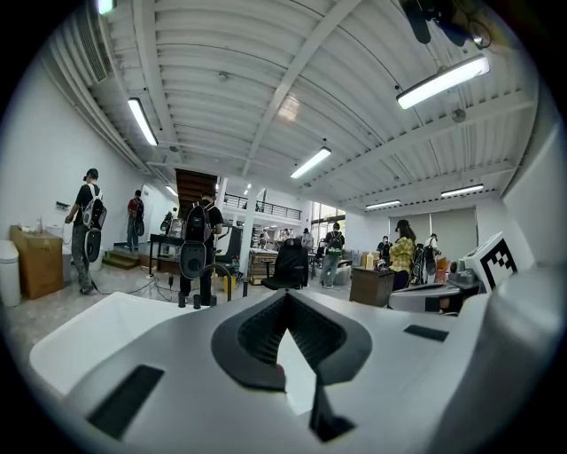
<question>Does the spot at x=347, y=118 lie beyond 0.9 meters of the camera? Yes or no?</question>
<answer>yes</answer>
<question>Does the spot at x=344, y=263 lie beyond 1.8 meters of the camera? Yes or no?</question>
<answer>yes</answer>
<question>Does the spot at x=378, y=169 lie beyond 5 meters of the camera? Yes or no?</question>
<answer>no</answer>
